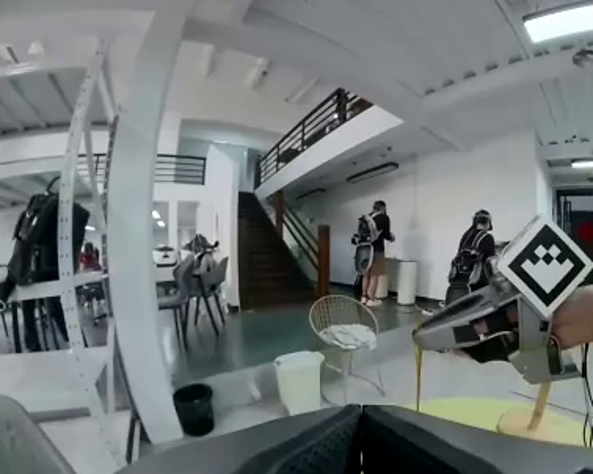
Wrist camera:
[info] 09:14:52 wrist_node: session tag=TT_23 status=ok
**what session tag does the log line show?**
TT_23

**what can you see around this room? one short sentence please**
there are people wearing backpacks, a staircase, some chairs, bins, a white metal shelf frame and a gripper in view.

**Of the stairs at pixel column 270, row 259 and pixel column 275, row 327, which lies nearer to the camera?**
pixel column 275, row 327

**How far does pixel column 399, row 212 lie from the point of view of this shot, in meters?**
around 3.95 m

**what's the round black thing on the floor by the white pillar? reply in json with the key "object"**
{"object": "bin"}

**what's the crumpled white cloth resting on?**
the wire chair

